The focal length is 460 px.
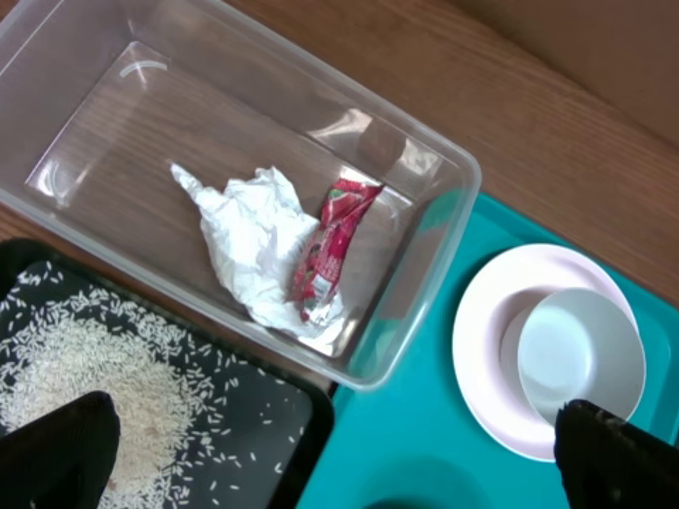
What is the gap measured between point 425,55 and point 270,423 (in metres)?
0.37

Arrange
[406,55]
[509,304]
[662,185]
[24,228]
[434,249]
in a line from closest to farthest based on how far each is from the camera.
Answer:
[434,249], [24,228], [509,304], [406,55], [662,185]

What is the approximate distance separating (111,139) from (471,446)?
400 millimetres

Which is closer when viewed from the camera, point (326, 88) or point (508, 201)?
point (326, 88)

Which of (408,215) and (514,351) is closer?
(514,351)

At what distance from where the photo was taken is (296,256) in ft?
1.21

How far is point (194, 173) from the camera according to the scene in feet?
1.27

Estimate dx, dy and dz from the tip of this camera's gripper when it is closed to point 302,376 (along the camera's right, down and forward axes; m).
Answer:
(-0.029, 0.066, 0.279)

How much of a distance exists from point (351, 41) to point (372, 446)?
36.9 cm

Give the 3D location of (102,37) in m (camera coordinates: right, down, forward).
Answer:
(-0.185, -0.170, 0.357)

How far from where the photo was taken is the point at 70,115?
1.213 ft

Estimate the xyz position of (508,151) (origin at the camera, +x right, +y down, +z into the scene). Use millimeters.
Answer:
(168, -102, 456)

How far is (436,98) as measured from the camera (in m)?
0.45

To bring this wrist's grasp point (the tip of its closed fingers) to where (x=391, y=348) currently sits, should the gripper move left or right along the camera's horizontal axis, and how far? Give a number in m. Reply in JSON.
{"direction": "right", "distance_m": 0.035}

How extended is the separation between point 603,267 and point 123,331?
0.44 meters

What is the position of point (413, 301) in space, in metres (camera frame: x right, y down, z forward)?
(0.050, 0.032, 0.312)

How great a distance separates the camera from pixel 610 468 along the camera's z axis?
0.08 metres

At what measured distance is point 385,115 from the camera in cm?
32.8

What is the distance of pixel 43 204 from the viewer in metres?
0.36

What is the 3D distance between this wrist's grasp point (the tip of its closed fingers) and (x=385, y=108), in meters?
0.27

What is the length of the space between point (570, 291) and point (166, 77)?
39.6 cm

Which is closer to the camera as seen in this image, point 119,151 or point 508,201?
point 119,151

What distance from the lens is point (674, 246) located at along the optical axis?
18.90 inches

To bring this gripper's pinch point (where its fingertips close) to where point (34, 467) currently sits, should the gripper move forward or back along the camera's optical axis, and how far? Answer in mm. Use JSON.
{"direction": "back", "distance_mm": 25}

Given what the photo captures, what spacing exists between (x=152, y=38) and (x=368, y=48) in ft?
0.64

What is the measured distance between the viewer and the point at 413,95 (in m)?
0.45

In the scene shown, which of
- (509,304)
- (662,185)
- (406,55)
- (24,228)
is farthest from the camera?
(662,185)
